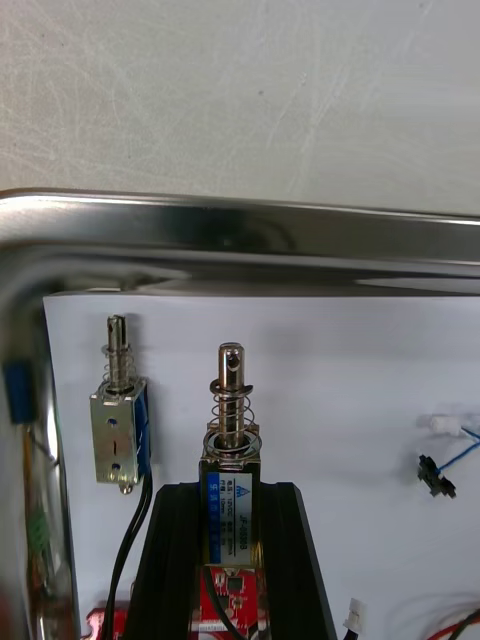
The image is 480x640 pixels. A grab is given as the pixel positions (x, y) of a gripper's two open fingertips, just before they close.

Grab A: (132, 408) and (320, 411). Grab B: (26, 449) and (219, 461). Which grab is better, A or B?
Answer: B

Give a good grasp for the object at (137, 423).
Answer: [[63, 433], [181, 425]]

